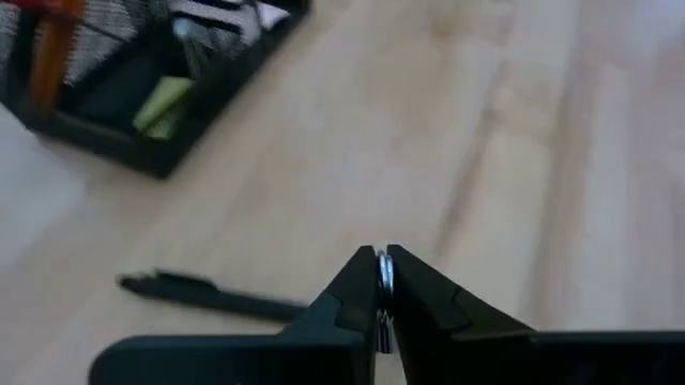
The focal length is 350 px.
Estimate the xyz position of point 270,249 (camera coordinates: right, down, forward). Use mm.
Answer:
(-38, 27, 176)

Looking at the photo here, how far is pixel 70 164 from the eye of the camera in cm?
20.3

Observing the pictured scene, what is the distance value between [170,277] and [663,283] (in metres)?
0.241

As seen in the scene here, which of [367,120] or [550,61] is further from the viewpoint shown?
[550,61]

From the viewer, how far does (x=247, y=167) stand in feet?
0.670

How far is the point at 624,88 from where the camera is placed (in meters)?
0.251

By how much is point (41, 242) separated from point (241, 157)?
0.358 feet

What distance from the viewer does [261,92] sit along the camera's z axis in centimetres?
23.9

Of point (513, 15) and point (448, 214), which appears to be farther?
point (513, 15)

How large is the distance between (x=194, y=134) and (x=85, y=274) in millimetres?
93

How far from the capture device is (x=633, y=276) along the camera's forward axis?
17.2 centimetres

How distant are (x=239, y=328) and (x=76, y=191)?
126mm

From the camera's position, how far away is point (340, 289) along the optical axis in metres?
0.075

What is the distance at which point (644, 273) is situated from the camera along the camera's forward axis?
174 millimetres

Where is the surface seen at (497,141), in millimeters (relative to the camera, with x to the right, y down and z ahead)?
(97, -35, 220)

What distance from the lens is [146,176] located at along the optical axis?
7.83 inches

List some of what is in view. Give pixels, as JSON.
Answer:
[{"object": "clip", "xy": [382, 280]}]

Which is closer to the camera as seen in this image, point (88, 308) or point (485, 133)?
point (88, 308)
